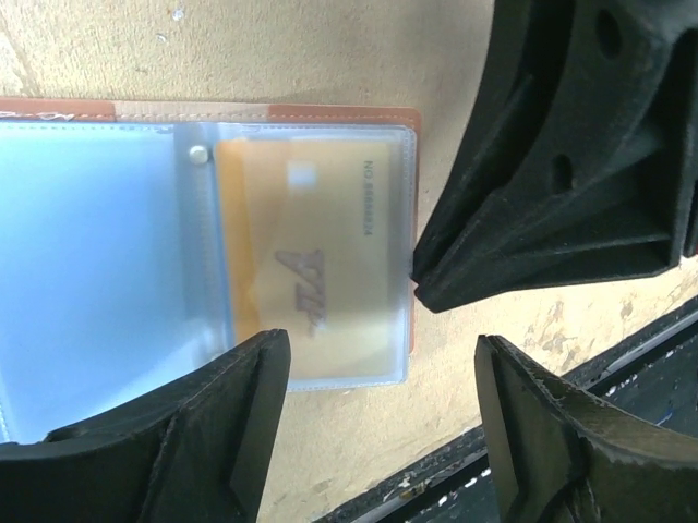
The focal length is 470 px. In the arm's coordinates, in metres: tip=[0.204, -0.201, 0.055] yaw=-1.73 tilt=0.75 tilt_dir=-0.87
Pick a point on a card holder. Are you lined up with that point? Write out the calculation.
Card holder: pixel (143, 240)
Where the gripper would land if it went straight down: (353, 318)
Error right in the picture ≈ -0.060 m
Error up in the picture ≈ 0.031 m
Picture right, in the arm's axes = (cos(yaw), sin(yaw)) = (cos(-1.73), sin(-1.73)) = (-0.159, -0.987)
Picture up, in the arm's axes = (-sin(yaw), cos(yaw)) = (0.987, -0.159)
Move = error right × picture right + error up × picture up = -0.060 × (-0.159, -0.987) + 0.031 × (0.987, -0.159) = (0.040, 0.054) m
Goal = tip + move = (0.204, -0.201) + (0.040, 0.054) = (0.244, -0.147) m
Distance to move = √(0.040² + 0.054²) = 0.067 m
Lined up (within 0.02 m)? 0.067 ≥ 0.02, so no
